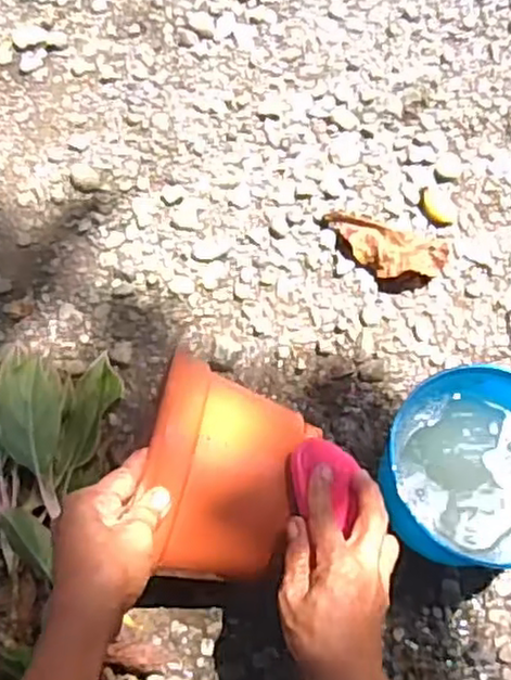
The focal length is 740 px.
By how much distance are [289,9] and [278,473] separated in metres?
0.687

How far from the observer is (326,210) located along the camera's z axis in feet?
2.745

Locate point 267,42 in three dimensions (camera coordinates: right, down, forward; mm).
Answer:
(16, -381, 964)

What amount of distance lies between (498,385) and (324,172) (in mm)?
342

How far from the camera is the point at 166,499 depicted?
51.5 cm

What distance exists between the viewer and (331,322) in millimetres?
775

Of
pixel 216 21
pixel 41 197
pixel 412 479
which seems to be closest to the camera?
pixel 412 479

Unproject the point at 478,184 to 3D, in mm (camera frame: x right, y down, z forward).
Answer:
(256, -177, 855)

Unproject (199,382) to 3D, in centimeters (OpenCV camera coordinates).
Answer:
(-4.3, 3.3, 57.0)

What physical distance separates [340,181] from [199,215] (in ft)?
0.549

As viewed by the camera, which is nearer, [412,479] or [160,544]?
[160,544]

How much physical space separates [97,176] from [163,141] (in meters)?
0.090

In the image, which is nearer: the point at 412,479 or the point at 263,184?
the point at 412,479

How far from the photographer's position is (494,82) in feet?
3.054

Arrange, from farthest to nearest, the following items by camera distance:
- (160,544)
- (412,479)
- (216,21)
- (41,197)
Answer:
(216,21)
(41,197)
(412,479)
(160,544)

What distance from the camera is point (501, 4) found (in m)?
0.988

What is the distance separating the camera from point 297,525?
52.6 centimetres

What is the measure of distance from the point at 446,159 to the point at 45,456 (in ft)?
1.829

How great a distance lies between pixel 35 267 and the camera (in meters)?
0.810

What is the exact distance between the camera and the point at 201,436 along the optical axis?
54.9 centimetres

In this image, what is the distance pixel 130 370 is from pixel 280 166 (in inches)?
11.96

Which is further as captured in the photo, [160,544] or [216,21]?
[216,21]

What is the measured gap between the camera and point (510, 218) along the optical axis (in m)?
0.836
